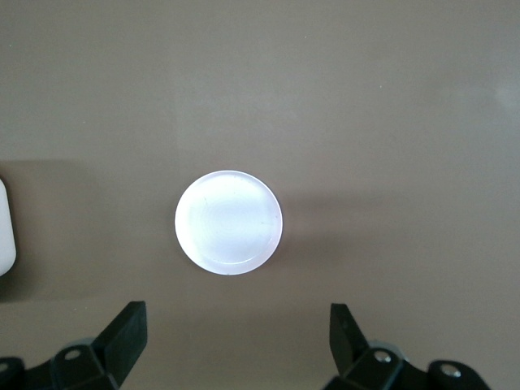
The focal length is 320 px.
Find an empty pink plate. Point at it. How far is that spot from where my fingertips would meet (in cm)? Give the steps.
Where the fingertips would meet: at (241, 311), depth ≈ 16.4 cm
Empty pink plate: at (228, 221), depth ≈ 55.6 cm
Forward = object depth - fingertip depth = 55.6 - 16.4 = 39.2 cm
Right of the fingertips ≈ -4.8 cm
Down from the fingertips ≈ -1.6 cm
Straight-line distance = sqrt(forward^2 + right^2 + down^2) = sqrt(39.2^2 + (-4.8)^2 + (-1.6)^2) = 39.5 cm
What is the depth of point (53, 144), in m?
0.538
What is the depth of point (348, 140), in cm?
53.9
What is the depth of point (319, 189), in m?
0.552
